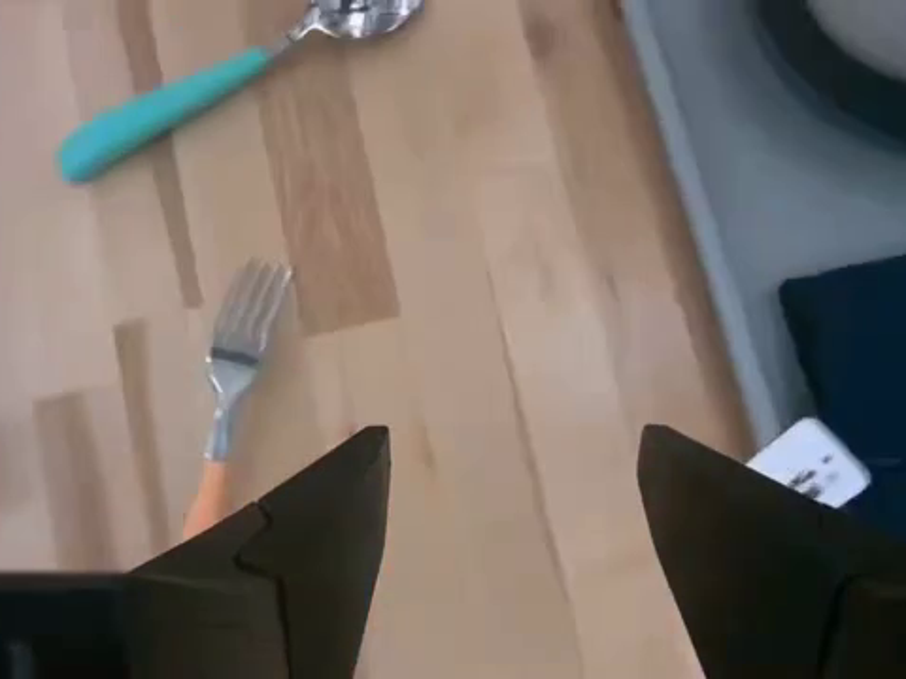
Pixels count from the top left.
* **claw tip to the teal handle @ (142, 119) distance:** 10.4 inches
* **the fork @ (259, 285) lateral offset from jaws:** left: 4.0 inches
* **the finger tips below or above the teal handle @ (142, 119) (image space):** below
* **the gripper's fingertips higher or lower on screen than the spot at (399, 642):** higher
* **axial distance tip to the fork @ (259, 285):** 7.1 inches
